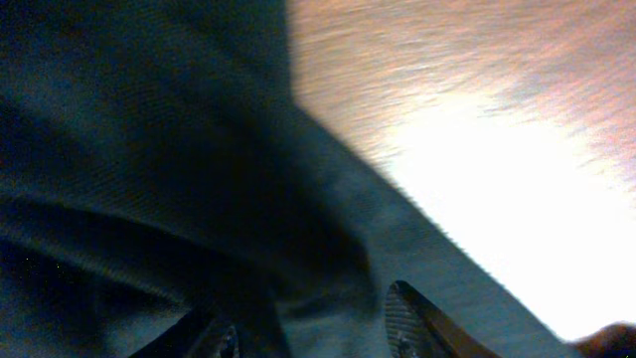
hand-frame displacement to the black garment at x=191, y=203	36 millimetres to the left; 25 millimetres up; 11 millimetres forward
